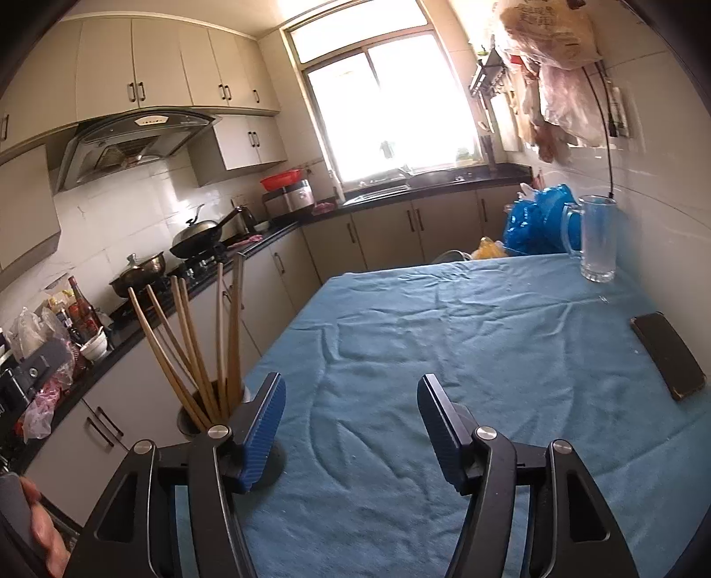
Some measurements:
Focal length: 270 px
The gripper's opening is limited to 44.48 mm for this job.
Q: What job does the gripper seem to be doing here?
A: The open, empty gripper is held over the table, perhaps about to handle something on it, but the exact task isn't clear.
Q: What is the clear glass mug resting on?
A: The clear mug is on the table covered with blue cloth.
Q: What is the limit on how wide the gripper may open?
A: The gripper's opening is limited to 44.48 mm.
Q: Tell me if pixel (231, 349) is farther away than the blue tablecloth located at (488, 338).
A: nope
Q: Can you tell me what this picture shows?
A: It shows a home kitchen with pale cabinets, a stove and a bright window, seen past black gripper jaws over a table holding a mug, a phone and a dark holder of wooden sticks.
